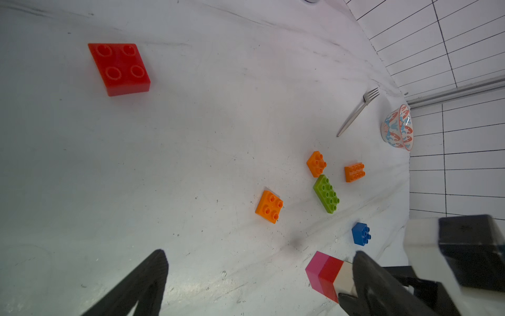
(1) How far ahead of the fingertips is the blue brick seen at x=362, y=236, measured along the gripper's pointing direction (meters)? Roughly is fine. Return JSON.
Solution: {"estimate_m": 0.20}
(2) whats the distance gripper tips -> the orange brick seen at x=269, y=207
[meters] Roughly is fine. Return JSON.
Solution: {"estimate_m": 0.14}
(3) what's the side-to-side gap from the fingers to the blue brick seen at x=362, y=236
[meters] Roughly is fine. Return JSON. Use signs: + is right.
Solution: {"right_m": 0.21}
